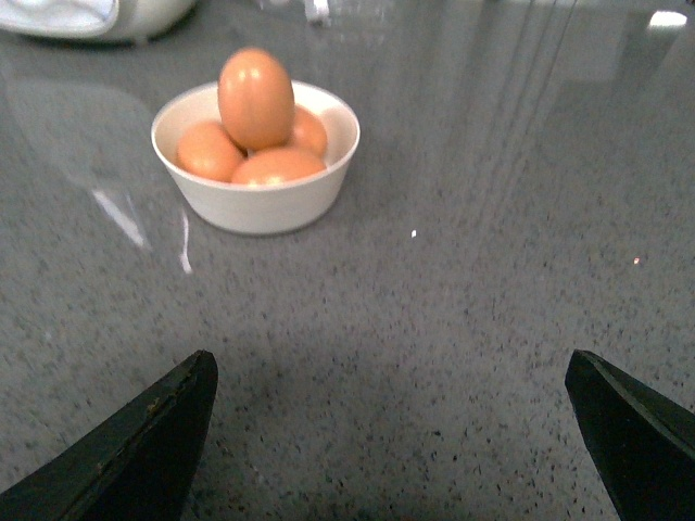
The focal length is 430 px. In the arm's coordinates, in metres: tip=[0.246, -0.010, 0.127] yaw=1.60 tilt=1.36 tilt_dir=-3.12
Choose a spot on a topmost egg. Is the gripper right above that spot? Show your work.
Topmost egg: at (254, 87)
Where the gripper would land: (358, 506)
Offset right in the image: about -0.059 m
Offset up in the image: about 0.171 m
Image right, in the arm's axes = (cos(yaw), sin(yaw)) = (cos(1.60), sin(1.60)) = (-0.029, 1.000)
Image up, in the arm's axes = (-sin(yaw), cos(yaw)) = (-1.000, -0.029)
Move = offset right * image right + offset up * image up = -0.059 * (-0.029, 1.000) + 0.171 * (-1.000, -0.029) = (-0.169, -0.064) m
New position = tip + move = (0.246, -0.010) + (-0.169, -0.064) = (0.077, -0.074) m
Distance to move = sqrt((-0.169)^2 + (-0.064)^2) = 0.181 m
Lined up (within 0.02 m)? 0.181 >= 0.02, so no
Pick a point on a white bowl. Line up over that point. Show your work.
White bowl: at (254, 211)
Where the gripper would land: (358, 506)
Offset right in the image: about -0.057 m
Offset up in the image: about 0.131 m
Image right, in the arm's axes = (cos(yaw), sin(yaw)) = (cos(1.60), sin(1.60)) = (-0.029, 1.000)
Image up, in the arm's axes = (-sin(yaw), cos(yaw)) = (-1.000, -0.029)
Move = offset right * image right + offset up * image up = -0.057 * (-0.029, 1.000) + 0.131 * (-1.000, -0.029) = (-0.129, -0.061) m
New position = tip + move = (0.246, -0.010) + (-0.129, -0.061) = (0.117, -0.071) m
Distance to move = sqrt((-0.129)^2 + (-0.061)^2) = 0.143 m
Lined up before moving (within 0.02 m)? 0.143 >= 0.02, so no
